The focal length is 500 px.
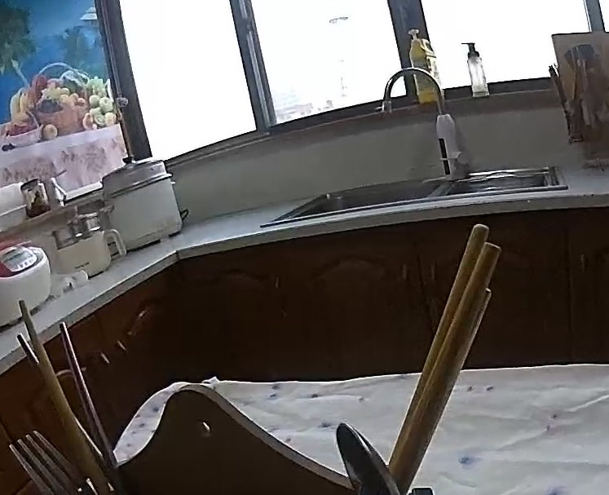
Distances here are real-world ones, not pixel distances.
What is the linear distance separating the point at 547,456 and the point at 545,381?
0.299 ft

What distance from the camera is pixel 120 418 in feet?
3.897

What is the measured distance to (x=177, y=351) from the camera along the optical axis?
142.4 centimetres

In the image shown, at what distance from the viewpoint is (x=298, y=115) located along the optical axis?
2.000 m

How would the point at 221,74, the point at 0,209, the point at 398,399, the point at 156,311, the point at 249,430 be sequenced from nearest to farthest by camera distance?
1. the point at 249,430
2. the point at 398,399
3. the point at 156,311
4. the point at 0,209
5. the point at 221,74

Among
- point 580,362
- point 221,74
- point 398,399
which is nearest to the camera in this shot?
point 398,399

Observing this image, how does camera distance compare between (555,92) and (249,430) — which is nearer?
(249,430)

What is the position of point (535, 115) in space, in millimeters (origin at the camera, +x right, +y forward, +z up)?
(720, 1482, 466)

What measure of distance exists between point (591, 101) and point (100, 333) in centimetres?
144.9

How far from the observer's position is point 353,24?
1.801 metres

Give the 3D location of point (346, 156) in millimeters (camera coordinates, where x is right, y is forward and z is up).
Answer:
(143, 1818, 334)

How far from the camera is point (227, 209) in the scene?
210.4 cm

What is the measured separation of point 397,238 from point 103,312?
2.474 ft

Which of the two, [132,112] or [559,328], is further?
[132,112]

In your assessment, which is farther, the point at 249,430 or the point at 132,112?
the point at 132,112

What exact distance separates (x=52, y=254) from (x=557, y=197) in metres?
1.411

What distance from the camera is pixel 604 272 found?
100.3 cm

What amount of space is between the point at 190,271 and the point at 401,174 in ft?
2.592

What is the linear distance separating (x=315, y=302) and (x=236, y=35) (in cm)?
127.6

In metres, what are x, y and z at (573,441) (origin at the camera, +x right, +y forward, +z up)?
(0.205, 0.322, -0.142)

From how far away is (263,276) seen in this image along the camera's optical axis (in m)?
1.379

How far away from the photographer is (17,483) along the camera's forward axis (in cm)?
88.0

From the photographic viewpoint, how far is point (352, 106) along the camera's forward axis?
1784 millimetres
